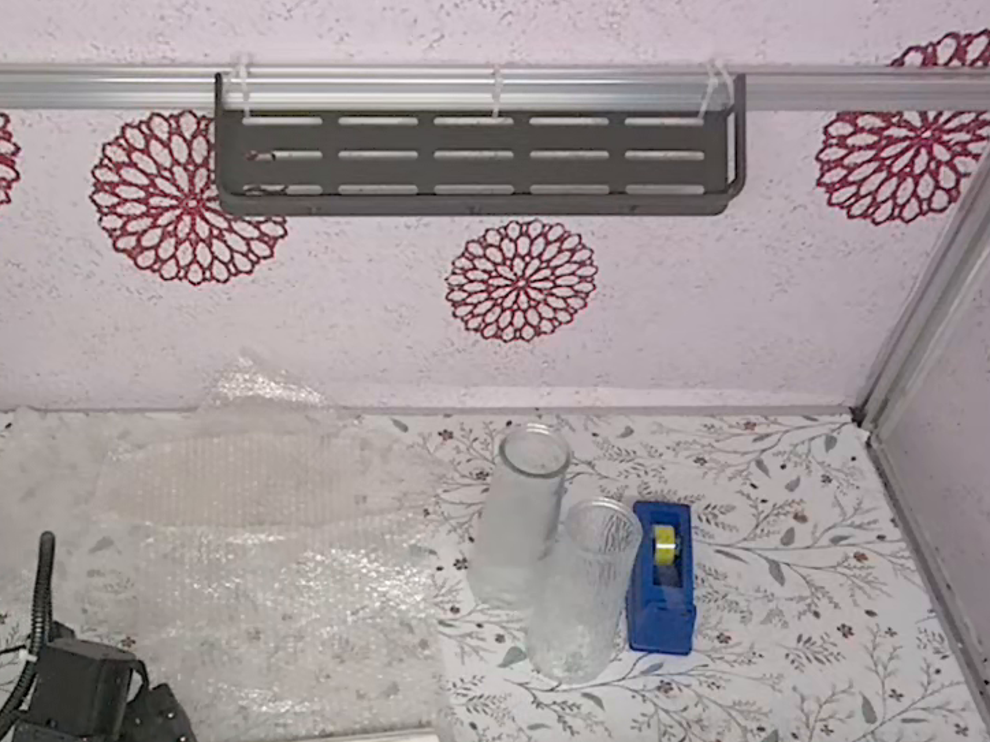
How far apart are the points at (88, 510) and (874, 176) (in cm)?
90.9
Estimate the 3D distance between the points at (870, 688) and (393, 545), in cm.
49.1
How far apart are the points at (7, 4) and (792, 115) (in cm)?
74.4
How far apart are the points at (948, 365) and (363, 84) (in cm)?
73.8
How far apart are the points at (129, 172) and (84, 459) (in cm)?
33.7
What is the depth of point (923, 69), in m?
0.950
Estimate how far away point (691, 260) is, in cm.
112.6
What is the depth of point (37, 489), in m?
1.165
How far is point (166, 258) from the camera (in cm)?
111.8
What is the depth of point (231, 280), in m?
1.143
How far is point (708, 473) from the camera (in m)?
1.188
